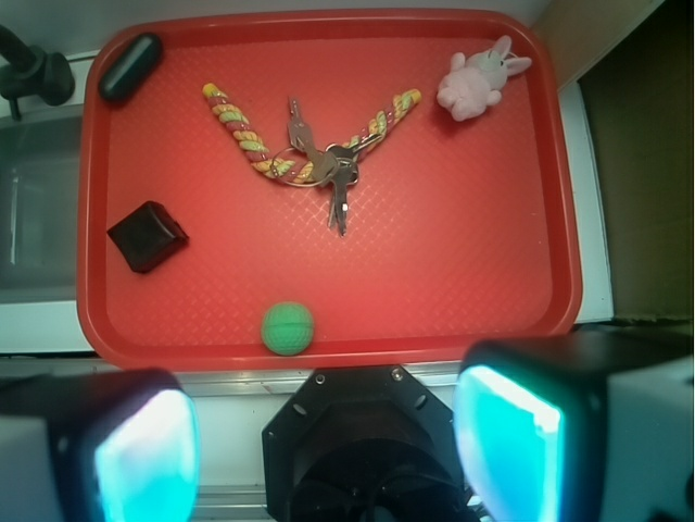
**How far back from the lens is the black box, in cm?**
27.8 centimeters from the camera.

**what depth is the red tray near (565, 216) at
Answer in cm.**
About 29.2 centimeters from the camera.

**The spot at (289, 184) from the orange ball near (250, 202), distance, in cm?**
I can't answer that: there isn't an orange ball in the photo.

